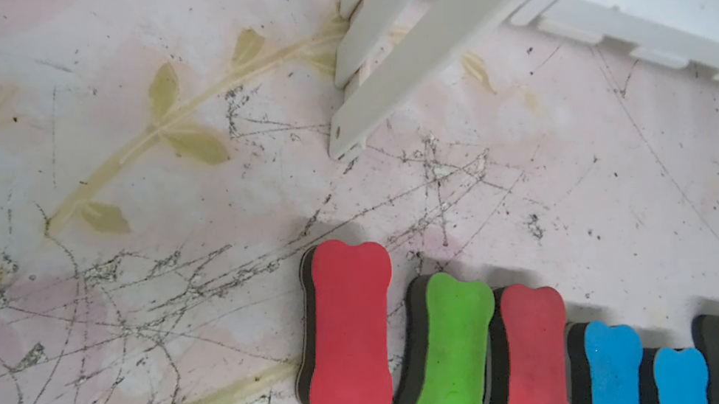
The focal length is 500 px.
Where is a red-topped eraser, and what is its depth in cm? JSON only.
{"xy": [344, 378], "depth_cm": 21.0}
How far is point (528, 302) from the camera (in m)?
0.249
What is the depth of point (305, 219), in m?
0.238
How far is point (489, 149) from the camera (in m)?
0.278
